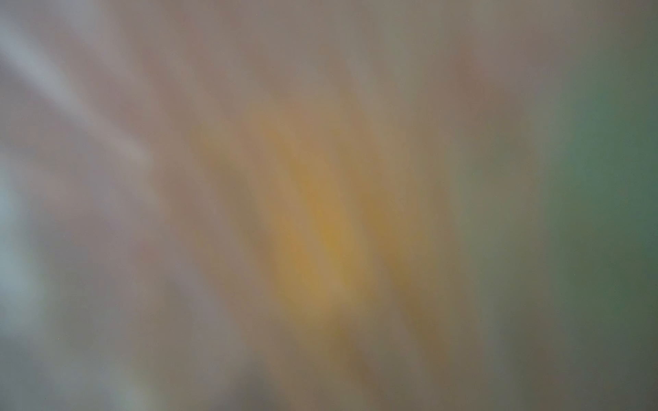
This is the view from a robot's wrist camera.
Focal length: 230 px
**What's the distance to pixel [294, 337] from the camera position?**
5.4 in

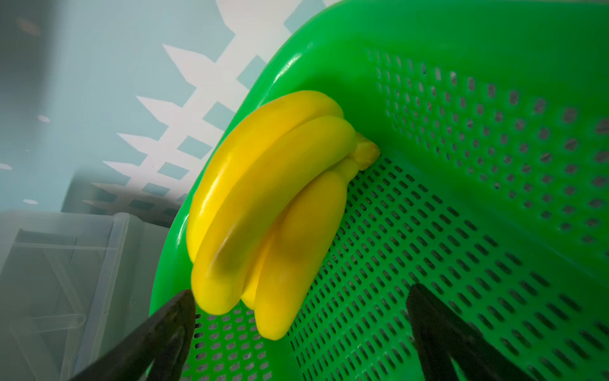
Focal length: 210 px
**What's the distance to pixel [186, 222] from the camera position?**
8.1 in

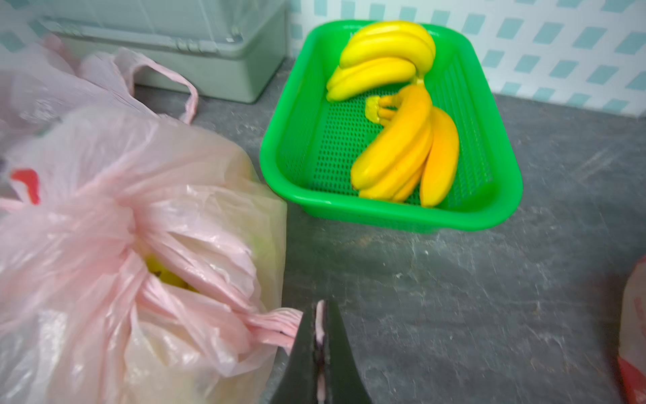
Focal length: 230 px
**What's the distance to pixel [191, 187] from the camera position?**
5.5 in

